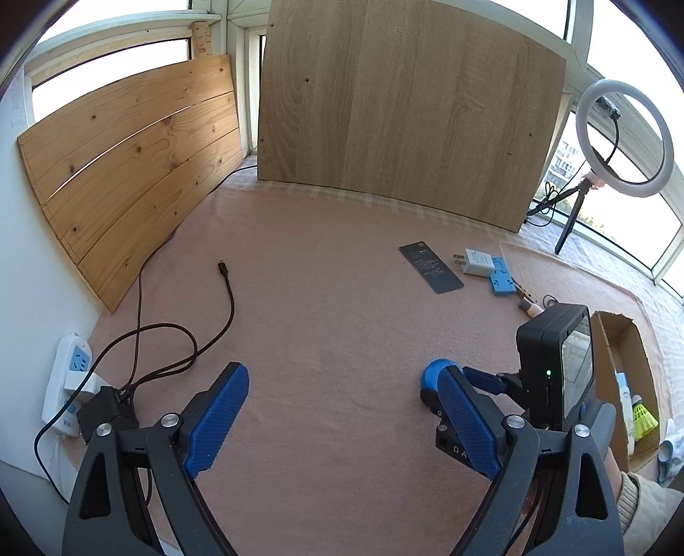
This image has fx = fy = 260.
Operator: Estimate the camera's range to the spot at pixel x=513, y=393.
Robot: 193 millimeters.
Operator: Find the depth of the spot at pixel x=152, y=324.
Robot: 261 millimeters.
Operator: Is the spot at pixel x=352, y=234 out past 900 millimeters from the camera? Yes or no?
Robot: No.
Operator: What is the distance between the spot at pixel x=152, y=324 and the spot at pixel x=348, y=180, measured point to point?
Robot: 402 millimeters.
